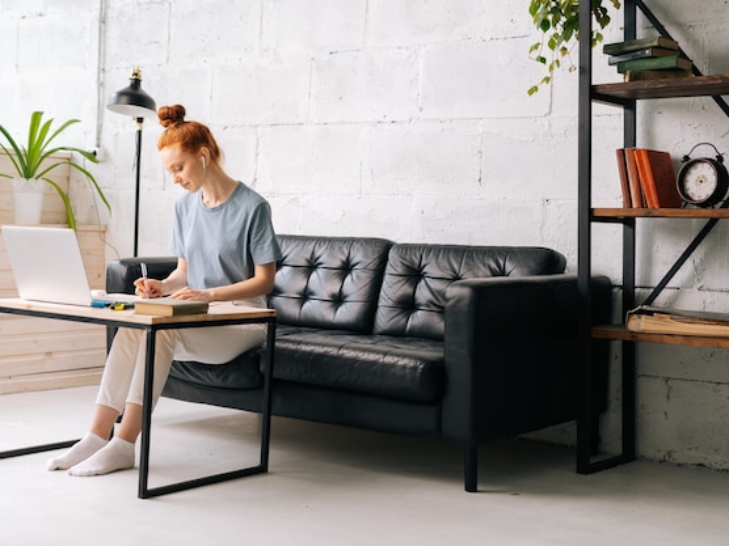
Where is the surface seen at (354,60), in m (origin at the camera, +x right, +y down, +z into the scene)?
(-0.04, -0.94, 4.77)

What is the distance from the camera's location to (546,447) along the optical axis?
421 cm

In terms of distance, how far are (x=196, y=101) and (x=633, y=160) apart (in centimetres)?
251

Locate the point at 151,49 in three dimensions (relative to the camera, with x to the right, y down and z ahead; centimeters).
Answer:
(-110, -116, 554)

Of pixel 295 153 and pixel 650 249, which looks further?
pixel 295 153

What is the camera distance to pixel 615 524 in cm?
306

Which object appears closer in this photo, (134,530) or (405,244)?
(134,530)

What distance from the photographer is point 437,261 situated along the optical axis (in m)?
4.12

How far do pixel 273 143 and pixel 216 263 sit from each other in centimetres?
150

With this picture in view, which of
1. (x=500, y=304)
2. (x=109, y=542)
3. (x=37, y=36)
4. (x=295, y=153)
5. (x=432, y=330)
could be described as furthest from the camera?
(x=37, y=36)

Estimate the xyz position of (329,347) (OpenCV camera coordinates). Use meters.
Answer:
(-0.12, 0.25, 3.62)

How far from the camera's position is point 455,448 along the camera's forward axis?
4.07m

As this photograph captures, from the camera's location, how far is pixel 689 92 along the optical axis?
370 cm

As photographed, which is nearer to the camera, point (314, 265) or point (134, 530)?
point (134, 530)

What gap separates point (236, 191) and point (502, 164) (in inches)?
46.5

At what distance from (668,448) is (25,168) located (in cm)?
343

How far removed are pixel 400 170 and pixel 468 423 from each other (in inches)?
62.6

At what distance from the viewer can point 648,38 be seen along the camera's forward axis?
354cm

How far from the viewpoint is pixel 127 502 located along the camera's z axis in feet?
10.1

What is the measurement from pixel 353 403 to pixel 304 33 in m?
2.06

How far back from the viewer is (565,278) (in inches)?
149

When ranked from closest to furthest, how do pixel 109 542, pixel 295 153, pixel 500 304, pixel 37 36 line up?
pixel 109 542 < pixel 500 304 < pixel 295 153 < pixel 37 36

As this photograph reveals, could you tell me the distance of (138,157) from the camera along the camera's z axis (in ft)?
17.3
